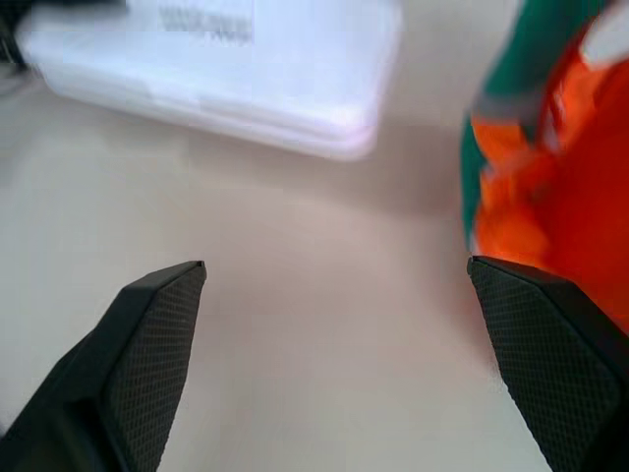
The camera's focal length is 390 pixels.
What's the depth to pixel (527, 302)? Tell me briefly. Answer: Pixel (527, 302) appears at a camera distance of 7.6 centimeters.
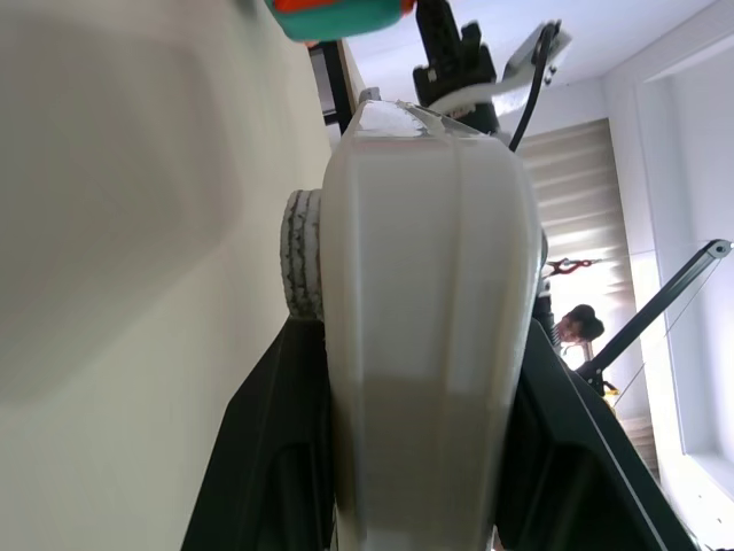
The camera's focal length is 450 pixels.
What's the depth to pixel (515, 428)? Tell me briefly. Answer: Pixel (515, 428) appears at a camera distance of 6.1 centimeters.
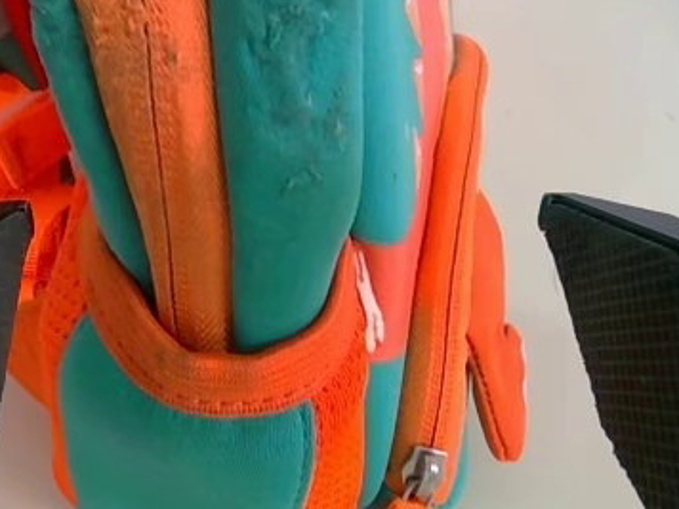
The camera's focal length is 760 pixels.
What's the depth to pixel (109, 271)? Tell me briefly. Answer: Pixel (109, 271) appears at a camera distance of 10.4 centimeters.
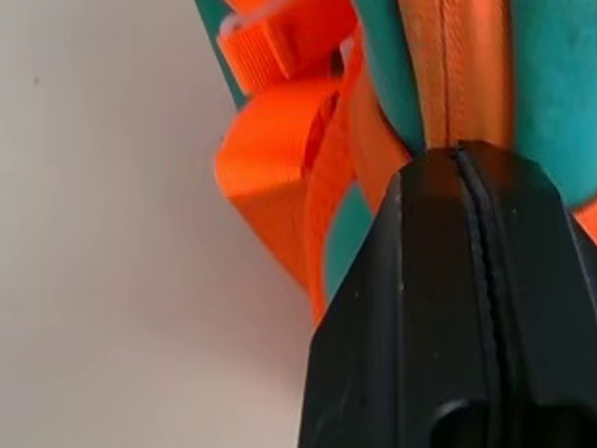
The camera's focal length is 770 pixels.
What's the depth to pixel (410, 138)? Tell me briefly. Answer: Pixel (410, 138) appears at a camera distance of 9.7 centimeters.
